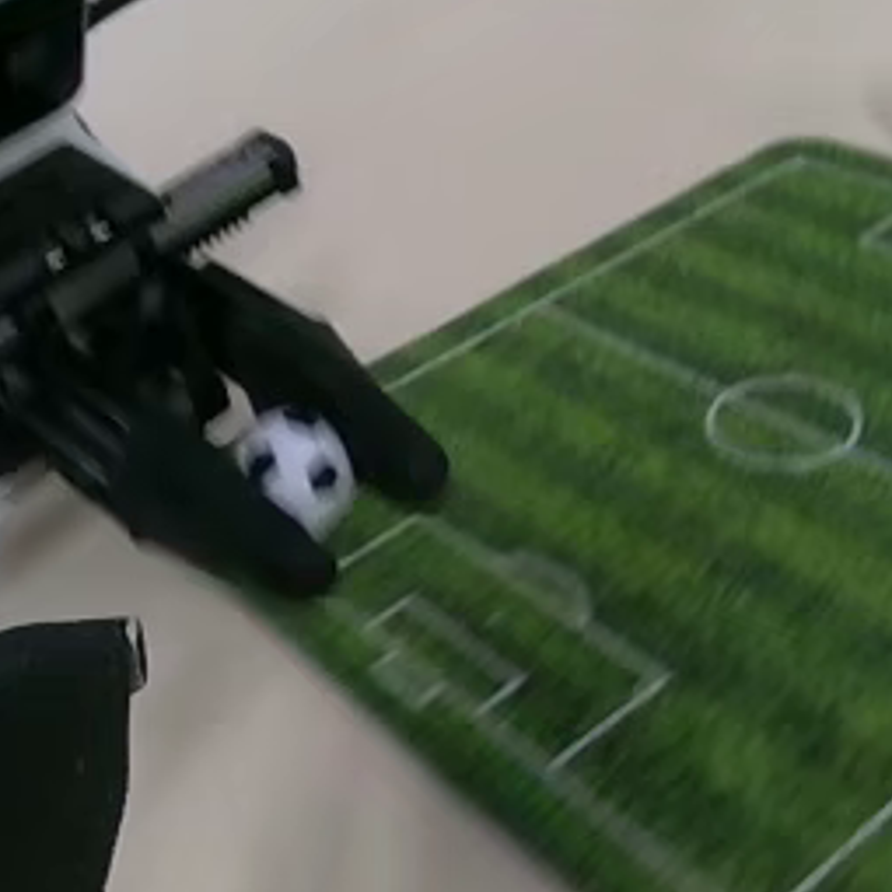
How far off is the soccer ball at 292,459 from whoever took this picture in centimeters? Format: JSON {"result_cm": 24.8}
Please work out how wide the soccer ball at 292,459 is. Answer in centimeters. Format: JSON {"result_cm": 2.4}
